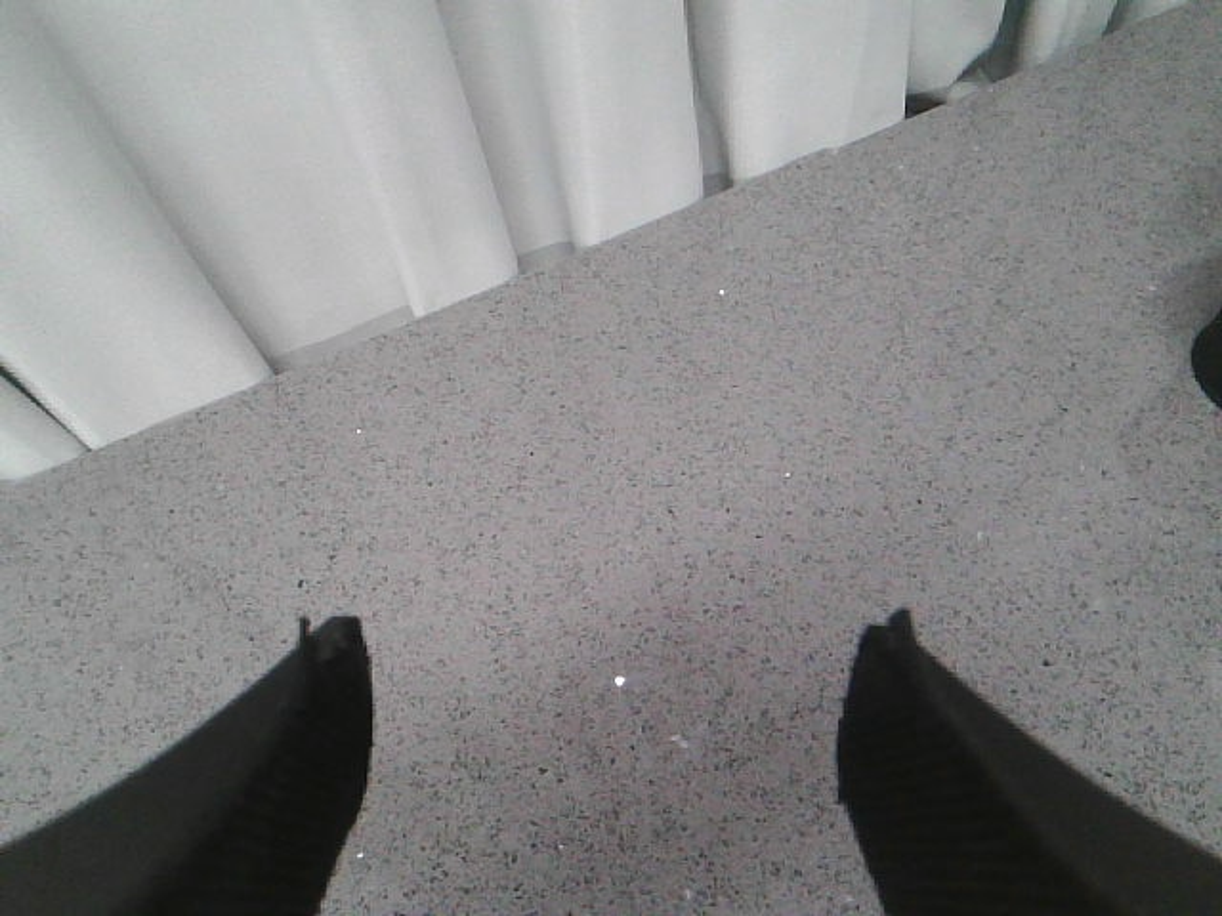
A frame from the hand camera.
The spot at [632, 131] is 3.2 inches above the table.
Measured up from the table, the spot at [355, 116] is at 6.0 inches.
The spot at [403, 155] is 4.9 inches above the table.
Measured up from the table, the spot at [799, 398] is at 0.0 inches.
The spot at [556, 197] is 1.5 inches above the table.
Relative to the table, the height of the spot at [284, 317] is 0.8 inches.
